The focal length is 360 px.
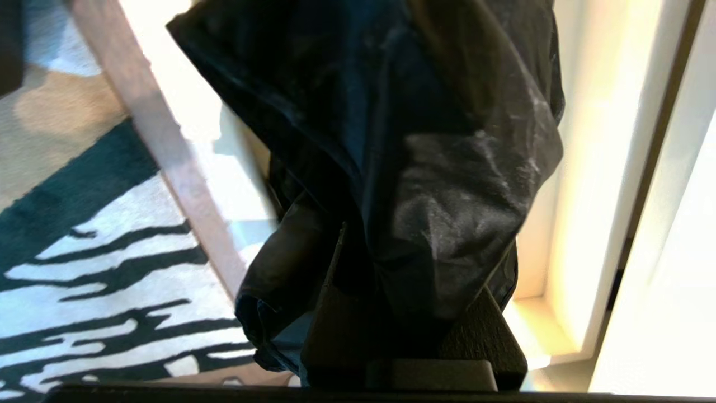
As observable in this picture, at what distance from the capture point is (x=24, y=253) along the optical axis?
631 mm

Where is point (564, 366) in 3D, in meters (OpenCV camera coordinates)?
(0.180, 0.144, 0.313)

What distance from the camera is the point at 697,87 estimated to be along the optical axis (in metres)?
0.13

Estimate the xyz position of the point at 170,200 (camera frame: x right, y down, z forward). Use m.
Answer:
(-0.315, -0.004, 0.601)

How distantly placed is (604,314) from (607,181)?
12.2 cm

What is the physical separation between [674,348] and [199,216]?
0.62 m

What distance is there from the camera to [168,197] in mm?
597

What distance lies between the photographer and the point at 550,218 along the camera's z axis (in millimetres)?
305

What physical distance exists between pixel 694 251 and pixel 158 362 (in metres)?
0.95

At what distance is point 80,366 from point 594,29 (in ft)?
3.51

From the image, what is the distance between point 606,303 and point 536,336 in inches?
2.99

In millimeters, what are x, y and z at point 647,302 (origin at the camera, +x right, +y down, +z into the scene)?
(151, 52, 187)

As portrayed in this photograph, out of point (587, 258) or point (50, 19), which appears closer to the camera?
point (587, 258)

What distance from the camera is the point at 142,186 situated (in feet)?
1.91

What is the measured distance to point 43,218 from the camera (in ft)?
1.96

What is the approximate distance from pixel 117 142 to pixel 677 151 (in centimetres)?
63.8

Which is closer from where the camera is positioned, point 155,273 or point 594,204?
point 594,204

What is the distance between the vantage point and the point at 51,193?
0.57m

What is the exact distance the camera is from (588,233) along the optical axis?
0.846ft

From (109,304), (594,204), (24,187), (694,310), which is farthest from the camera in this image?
(109,304)

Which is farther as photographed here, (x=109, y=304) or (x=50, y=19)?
(x=109, y=304)

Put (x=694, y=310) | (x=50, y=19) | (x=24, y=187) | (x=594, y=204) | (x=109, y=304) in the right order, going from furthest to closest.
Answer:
(x=109, y=304) > (x=24, y=187) > (x=50, y=19) > (x=594, y=204) > (x=694, y=310)

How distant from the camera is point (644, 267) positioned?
181 mm
